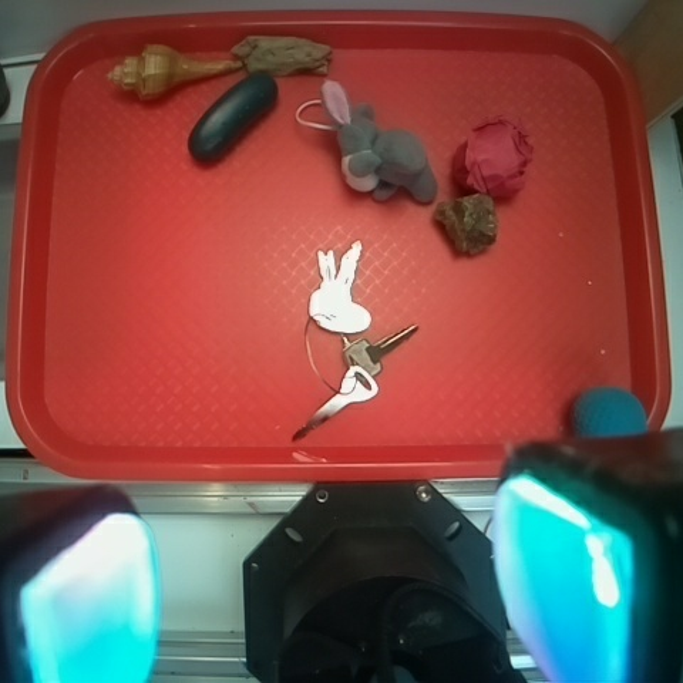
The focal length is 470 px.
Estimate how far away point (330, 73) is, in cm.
31.2
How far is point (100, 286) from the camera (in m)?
0.29
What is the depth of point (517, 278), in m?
0.30
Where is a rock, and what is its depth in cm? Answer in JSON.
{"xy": [467, 222], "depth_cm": 27.7}
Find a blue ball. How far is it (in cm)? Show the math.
Location: (605, 413)
Edge pixels: (571, 412), (645, 412)
Apparent size = 645 − 571 = 74 px
Physical size ≈ 4.2 cm
Depth = focal length × physical size ÷ apparent size = 470 × 4.2 ÷ 74 = 26.7 cm
